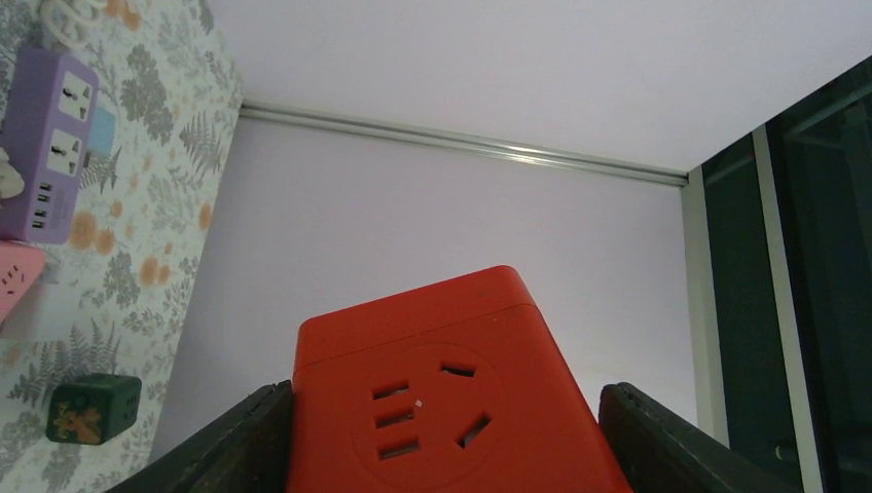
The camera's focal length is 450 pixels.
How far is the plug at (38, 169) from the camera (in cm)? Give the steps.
True span ≈ 15.4 cm
Opposite edges: (26, 240), (60, 53)
Apparent span = √((60 - 26)² + (240 - 53)²) = 190 px
Depth = focal length · true span / apparent span = 450 · 15.4 / 190 = 36.5 cm
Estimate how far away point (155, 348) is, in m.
0.633
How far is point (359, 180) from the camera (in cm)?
88.5
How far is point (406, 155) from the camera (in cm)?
91.4
